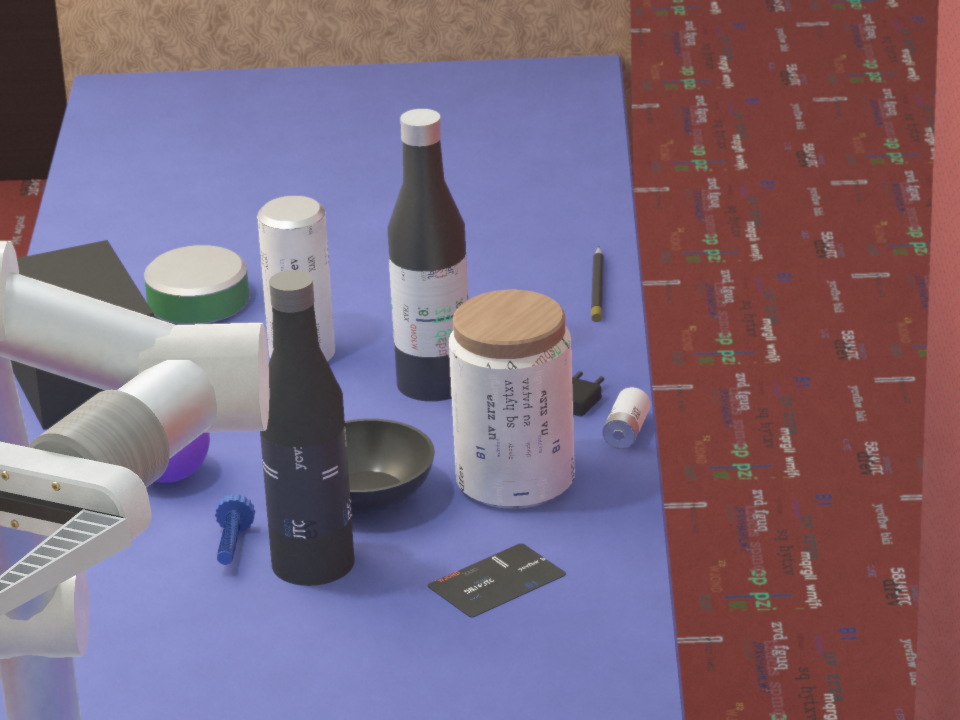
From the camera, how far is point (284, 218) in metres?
2.471

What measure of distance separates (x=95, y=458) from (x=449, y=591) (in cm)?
62.4

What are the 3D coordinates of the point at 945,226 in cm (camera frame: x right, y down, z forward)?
(44.7, -12.8, 304.7)

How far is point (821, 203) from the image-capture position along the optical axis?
182.73 inches

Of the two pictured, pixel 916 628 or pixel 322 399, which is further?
pixel 916 628

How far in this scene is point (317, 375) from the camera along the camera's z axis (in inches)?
86.37

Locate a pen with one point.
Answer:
[597, 286]

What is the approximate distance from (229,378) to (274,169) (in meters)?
1.130

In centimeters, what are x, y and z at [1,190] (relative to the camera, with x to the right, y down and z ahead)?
(-72.2, -25.6, 478.8)

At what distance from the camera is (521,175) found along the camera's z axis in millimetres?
2824

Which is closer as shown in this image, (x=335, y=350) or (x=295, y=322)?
(x=295, y=322)

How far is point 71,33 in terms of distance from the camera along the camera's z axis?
9.944 ft

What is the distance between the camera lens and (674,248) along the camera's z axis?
4.536 m

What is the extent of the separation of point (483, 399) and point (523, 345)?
5.3 centimetres

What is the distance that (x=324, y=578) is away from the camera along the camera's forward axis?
2260mm

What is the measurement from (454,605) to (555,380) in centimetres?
18.5

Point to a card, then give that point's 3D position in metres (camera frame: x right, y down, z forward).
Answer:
(496, 580), at (0.012, 0.157, 2.256)

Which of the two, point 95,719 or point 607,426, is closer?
point 95,719

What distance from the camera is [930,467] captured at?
323.2 cm
